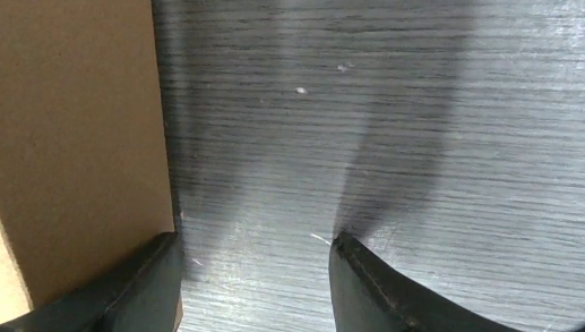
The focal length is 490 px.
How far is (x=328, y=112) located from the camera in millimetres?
125

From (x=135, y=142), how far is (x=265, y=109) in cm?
3.4

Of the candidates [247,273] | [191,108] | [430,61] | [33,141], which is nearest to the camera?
[33,141]

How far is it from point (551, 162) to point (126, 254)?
107 millimetres

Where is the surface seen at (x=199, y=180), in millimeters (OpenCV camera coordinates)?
(-29, 5, 148)

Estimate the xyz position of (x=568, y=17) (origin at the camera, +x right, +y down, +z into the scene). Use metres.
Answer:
(0.055, -0.029, 0.101)

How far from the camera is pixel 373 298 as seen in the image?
0.095m

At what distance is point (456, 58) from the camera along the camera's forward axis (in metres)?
0.111

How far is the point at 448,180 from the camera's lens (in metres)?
0.129

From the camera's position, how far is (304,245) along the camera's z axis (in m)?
0.154

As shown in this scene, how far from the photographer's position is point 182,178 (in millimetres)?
150

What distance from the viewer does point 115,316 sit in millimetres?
83

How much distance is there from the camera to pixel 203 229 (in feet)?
0.527

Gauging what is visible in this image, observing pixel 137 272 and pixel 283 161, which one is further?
pixel 283 161

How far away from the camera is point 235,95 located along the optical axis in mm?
129

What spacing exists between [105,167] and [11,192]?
25 mm

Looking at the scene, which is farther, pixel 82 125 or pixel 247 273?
pixel 247 273

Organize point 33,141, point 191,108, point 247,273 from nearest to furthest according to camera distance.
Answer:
point 33,141, point 191,108, point 247,273

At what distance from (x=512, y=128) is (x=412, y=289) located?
4.7cm

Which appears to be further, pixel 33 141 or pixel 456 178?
pixel 456 178

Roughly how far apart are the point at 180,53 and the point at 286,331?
11.0 cm

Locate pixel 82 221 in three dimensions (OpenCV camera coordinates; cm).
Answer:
(-4.6, 1.2, 10.5)

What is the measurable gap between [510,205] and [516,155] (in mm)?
15
